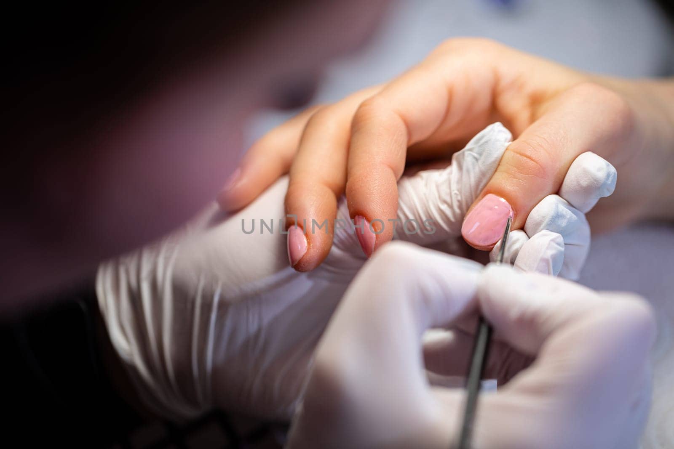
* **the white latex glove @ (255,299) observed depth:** 180 mm
